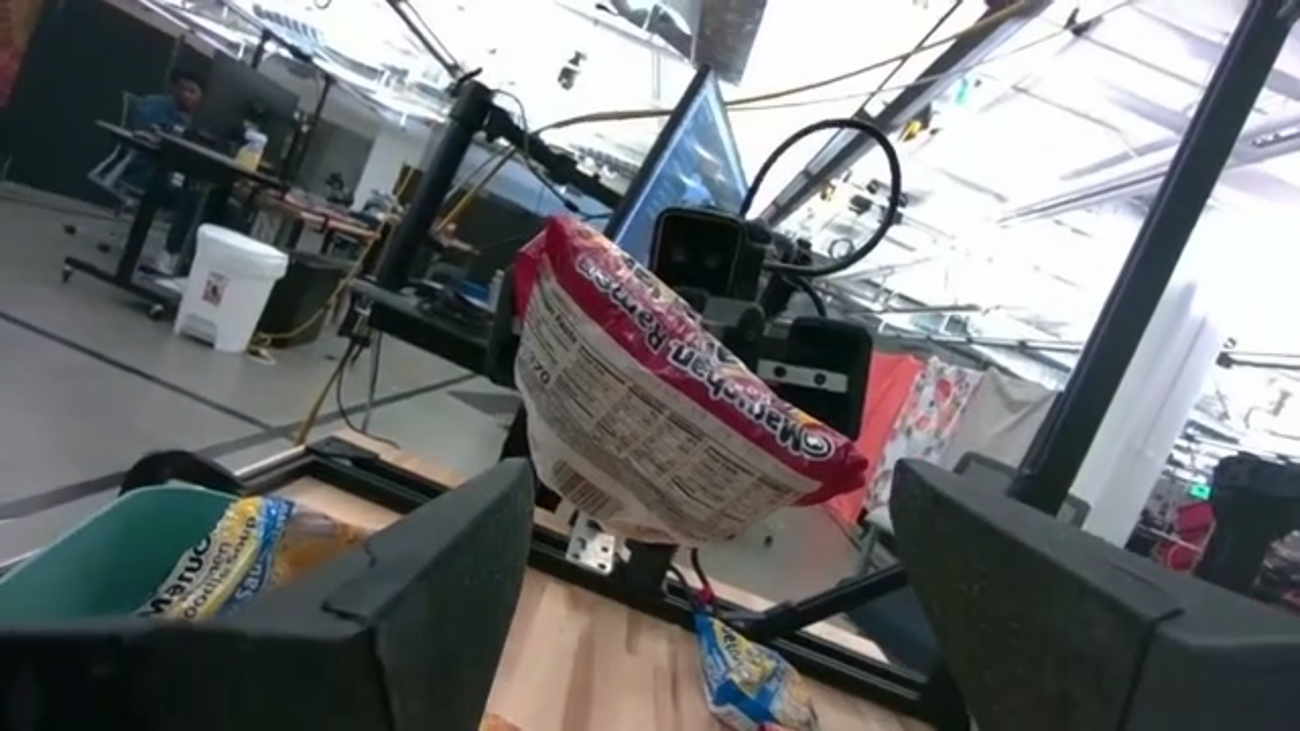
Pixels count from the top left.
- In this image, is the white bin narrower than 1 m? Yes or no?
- Yes.
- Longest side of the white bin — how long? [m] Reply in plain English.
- Best guess, 0.62 m.
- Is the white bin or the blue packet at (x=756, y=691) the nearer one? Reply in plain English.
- The blue packet, by the look of it.
